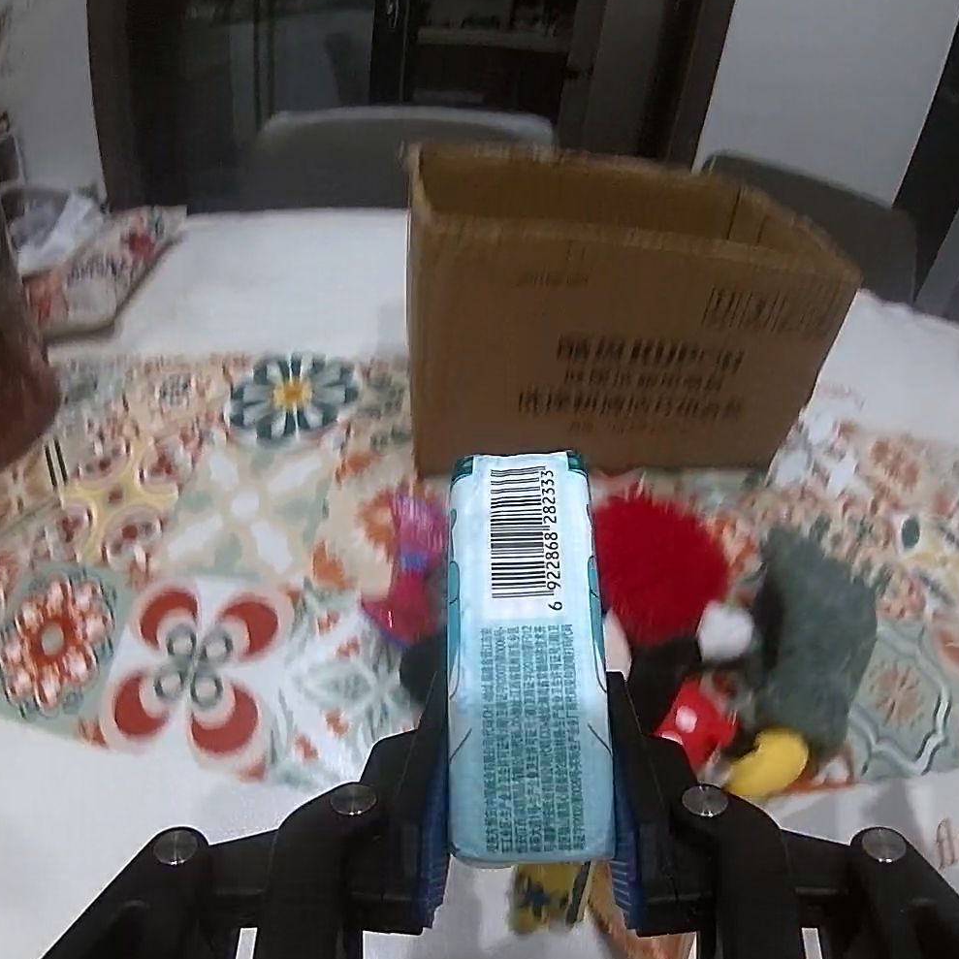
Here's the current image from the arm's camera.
Q1. Need the farther of the light blue tissue pack and the open cardboard box from the camera.
A1. The open cardboard box

Q2. Jaw opening for the light blue tissue pack?
A2. 25 mm

Q3. I need the actual distance from the light blue tissue pack at (528,644) to the open cardboard box at (612,316), not the on-screen one.
A3. 216 mm

